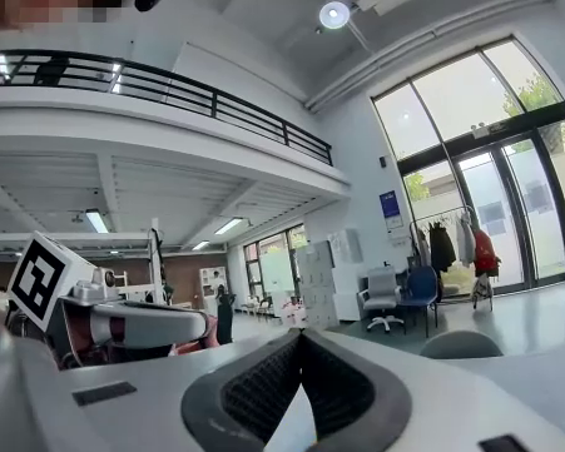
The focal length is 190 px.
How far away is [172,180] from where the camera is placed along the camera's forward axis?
2.68m

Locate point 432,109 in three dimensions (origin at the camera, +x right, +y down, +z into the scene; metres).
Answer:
(2.842, -2.338, 2.709)

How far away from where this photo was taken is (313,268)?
3893 millimetres

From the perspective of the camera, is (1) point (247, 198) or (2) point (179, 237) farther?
(2) point (179, 237)

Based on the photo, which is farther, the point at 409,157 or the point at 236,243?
the point at 236,243

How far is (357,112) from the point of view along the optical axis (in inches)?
144.57

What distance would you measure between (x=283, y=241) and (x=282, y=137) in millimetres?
2953

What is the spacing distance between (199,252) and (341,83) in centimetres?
642.9

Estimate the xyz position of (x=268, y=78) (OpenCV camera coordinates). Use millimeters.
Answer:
(-355, -3194, 3556)

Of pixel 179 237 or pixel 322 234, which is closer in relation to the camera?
pixel 322 234

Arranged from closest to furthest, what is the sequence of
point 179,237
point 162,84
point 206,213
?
point 162,84 → point 206,213 → point 179,237

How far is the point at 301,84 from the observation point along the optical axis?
411.0 cm

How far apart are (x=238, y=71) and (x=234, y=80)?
13.41 inches

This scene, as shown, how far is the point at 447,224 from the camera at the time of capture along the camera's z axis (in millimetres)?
2411

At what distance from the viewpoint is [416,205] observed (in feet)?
9.81

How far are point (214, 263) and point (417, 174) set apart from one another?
6.47m

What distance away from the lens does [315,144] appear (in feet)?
12.57

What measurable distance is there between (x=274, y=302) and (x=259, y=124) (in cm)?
426.6

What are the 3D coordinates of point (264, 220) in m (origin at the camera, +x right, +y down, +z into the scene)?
(-0.500, -0.143, 5.378)

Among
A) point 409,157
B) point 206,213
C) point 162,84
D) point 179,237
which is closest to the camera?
point 162,84

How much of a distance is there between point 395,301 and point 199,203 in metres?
3.77

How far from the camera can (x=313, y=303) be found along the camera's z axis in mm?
3827

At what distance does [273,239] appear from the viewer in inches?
225.64
